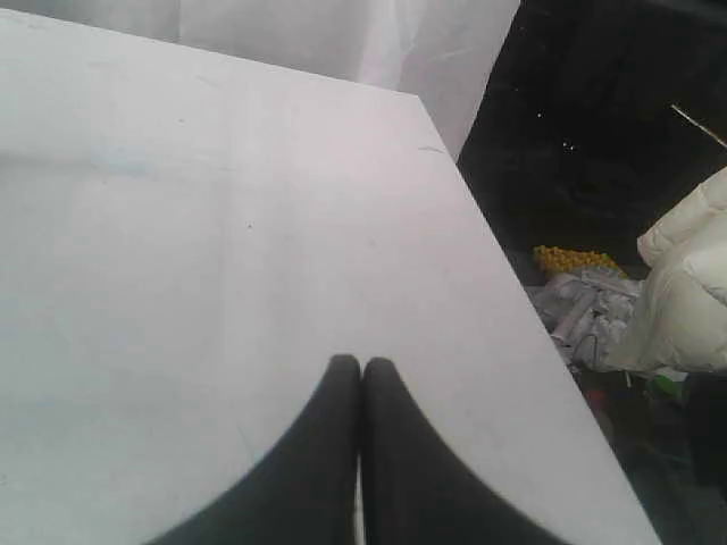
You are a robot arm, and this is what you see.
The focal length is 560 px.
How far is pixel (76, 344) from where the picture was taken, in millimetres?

It's 292 millimetres away.

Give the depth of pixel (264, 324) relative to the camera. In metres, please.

It's 0.338 metres away.

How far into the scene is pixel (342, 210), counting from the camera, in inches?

It's 18.5 inches away.

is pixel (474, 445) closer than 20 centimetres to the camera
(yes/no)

No.

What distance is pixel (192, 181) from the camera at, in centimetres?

It's roughly 44.4 centimetres from the lens.

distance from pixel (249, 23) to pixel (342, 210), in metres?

Roughly 0.425 metres in a straight line.

